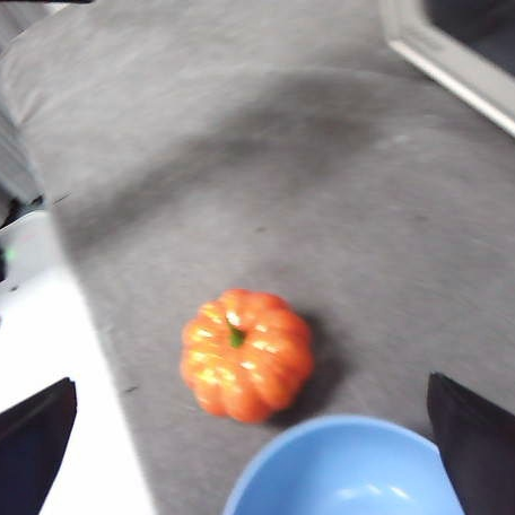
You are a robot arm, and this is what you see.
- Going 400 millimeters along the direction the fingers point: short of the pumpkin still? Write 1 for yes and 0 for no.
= 0
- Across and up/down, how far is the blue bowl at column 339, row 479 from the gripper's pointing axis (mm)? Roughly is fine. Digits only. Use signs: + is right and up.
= [49, -144]
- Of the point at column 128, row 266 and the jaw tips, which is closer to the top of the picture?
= the point at column 128, row 266
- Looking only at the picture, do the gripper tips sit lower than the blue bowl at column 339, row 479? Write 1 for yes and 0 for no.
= 0
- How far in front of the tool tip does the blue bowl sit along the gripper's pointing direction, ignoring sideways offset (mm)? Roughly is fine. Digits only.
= 123
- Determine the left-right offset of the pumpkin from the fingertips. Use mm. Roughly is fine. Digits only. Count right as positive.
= -4
